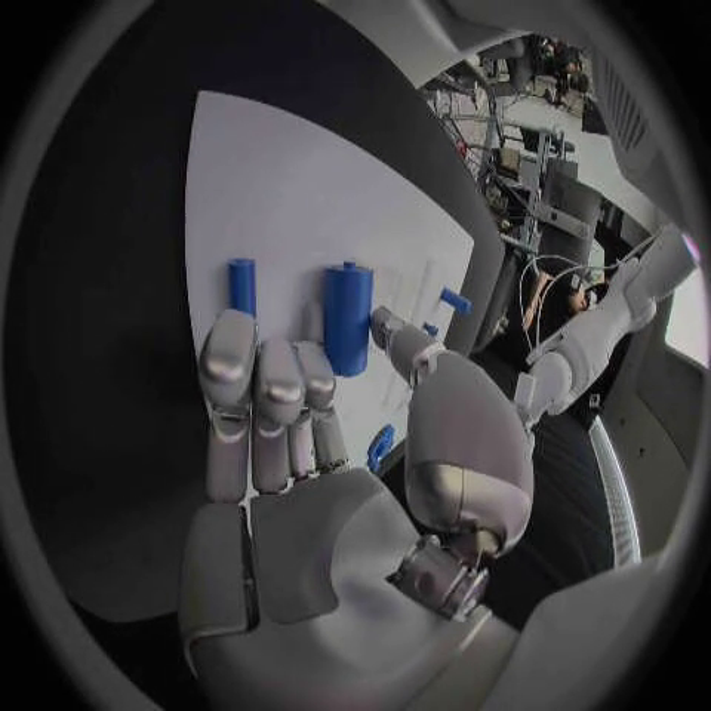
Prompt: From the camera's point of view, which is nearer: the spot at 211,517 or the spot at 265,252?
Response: spot at 211,517

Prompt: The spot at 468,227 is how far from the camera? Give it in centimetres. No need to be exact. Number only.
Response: 27

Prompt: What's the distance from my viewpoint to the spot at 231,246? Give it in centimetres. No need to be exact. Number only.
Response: 9

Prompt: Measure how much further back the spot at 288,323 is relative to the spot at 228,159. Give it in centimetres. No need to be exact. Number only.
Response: 7

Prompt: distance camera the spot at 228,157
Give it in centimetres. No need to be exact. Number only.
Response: 7

